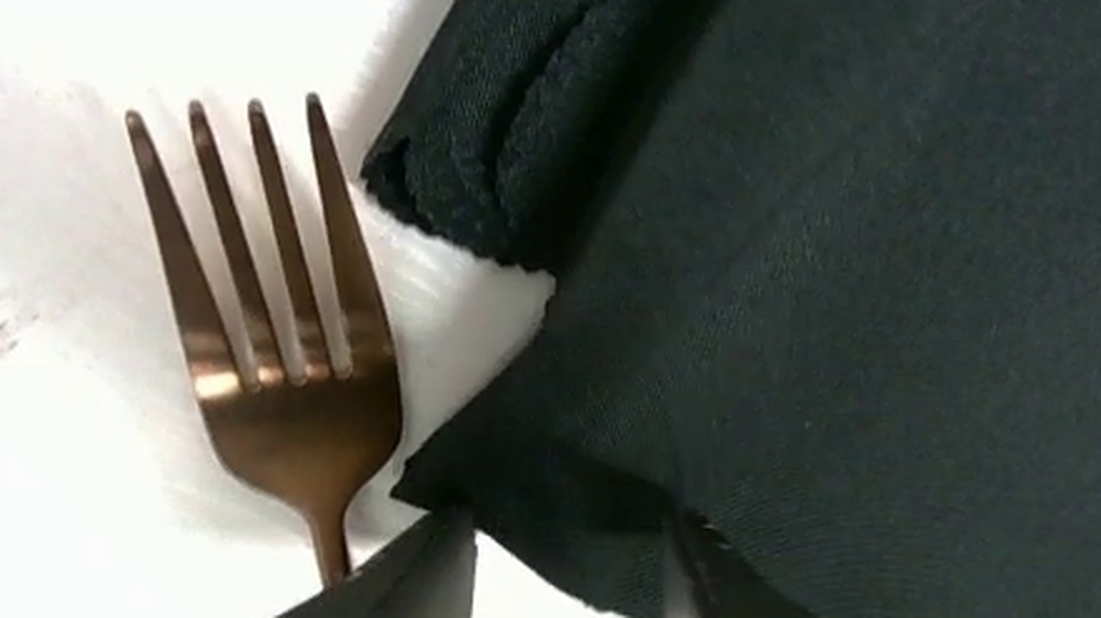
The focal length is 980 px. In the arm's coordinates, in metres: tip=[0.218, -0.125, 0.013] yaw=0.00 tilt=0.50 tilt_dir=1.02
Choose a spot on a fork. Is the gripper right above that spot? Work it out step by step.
Fork: pixel (304, 424)
Spot straight below the gripper: (578, 520)
Error right in the picture ≈ -0.037 m
Error up in the picture ≈ 0.021 m
Picture right, in the arm's axes = (cos(yaw), sin(yaw)) = (cos(0.00), sin(0.00)) = (1.000, 0.000)
Picture up, in the arm's axes = (-sin(yaw), cos(yaw)) = (0.000, 1.000)
Move = error right × picture right + error up × picture up = -0.037 × (1.000, 0.000) + 0.021 × (0.000, 1.000) = (-0.037, 0.021) m
New position = tip + move = (0.218, -0.125) + (-0.037, 0.021) = (0.181, -0.104) m
Distance to move = √((-0.037)² + 0.021²) = 0.043 m
Lined up (within 0.02 m)? 0.043 ≥ 0.02, so no
